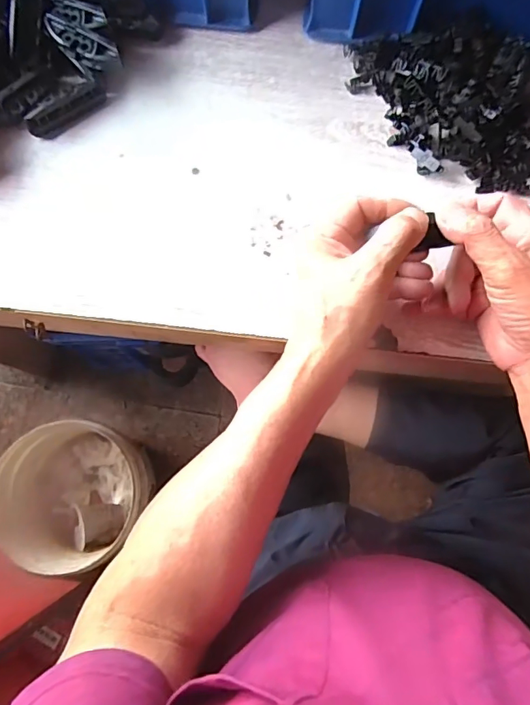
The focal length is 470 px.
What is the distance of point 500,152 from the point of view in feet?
1.272

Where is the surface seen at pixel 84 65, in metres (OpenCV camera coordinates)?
(-0.150, -0.240, 0.390)

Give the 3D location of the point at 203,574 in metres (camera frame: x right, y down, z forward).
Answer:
(-0.040, 0.145, 0.308)

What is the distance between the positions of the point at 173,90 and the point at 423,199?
0.239m

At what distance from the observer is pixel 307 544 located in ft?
1.424

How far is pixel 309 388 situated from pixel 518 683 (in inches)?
7.64

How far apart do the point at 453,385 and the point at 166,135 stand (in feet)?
1.305

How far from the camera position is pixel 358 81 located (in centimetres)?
41.5

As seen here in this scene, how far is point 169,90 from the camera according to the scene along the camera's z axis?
414mm

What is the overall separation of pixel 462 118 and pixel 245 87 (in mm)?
187

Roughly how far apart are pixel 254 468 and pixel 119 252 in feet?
0.703

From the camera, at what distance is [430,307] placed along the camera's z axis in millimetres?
350

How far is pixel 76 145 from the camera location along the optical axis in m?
0.403

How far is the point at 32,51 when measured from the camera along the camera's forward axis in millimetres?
391

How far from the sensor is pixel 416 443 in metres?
0.542

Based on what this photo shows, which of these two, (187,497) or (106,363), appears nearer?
(187,497)

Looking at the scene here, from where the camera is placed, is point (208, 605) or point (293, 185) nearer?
point (208, 605)

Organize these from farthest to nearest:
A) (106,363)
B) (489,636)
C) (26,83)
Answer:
(106,363) > (26,83) > (489,636)

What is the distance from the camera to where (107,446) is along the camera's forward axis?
1028 millimetres

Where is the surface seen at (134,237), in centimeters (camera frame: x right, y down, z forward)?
(-10.9, -9.6, 39.3)

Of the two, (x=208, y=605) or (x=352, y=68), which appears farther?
(x=352, y=68)

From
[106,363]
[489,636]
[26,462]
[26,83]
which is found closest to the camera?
[489,636]

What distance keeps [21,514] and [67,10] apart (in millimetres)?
844
